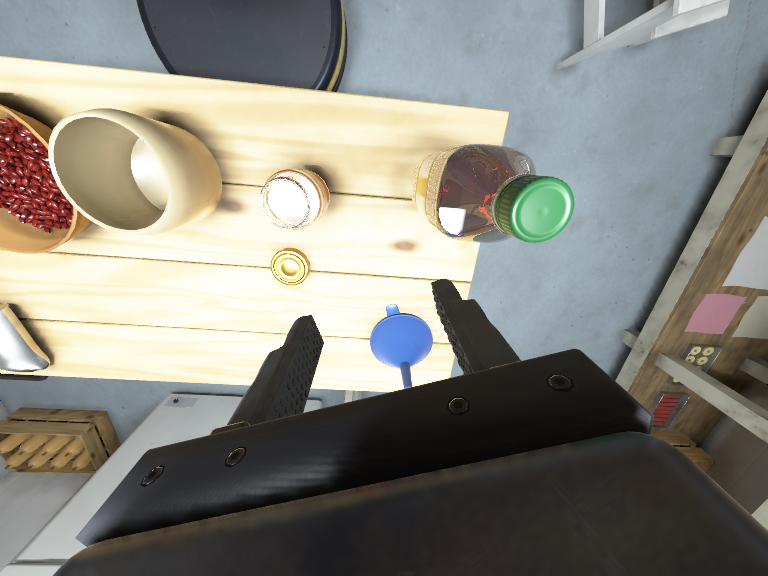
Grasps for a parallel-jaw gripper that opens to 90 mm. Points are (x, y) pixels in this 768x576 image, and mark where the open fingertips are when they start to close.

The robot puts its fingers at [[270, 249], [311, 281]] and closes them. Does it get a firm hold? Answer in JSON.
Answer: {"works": true}

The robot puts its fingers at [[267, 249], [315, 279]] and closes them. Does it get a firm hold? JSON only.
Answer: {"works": true}

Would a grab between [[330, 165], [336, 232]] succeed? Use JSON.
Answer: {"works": false, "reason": "misses"}

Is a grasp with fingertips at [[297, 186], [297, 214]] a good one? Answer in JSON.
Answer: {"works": false, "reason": "too_narrow"}

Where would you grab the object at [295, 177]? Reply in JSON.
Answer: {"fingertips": [[285, 163], [307, 232]]}

